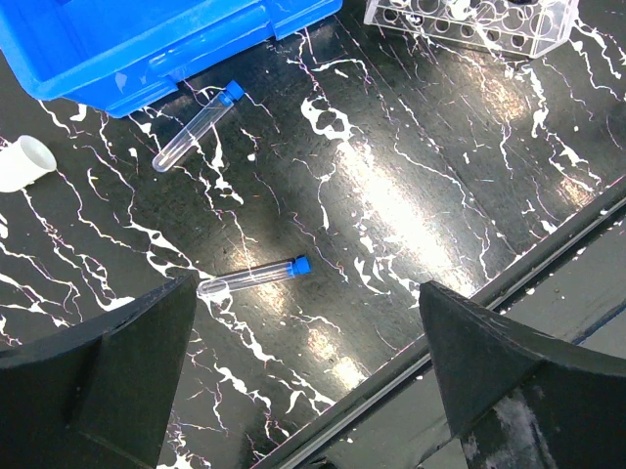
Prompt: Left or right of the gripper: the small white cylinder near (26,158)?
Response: left

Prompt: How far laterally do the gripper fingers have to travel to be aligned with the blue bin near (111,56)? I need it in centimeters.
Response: 10.5 cm to the left

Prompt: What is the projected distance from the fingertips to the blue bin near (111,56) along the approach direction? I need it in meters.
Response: 0.119 m

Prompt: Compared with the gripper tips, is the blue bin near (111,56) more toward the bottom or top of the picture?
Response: top

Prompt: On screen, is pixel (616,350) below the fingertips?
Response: yes

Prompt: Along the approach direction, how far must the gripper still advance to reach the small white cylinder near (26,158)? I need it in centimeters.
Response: 13.1 cm

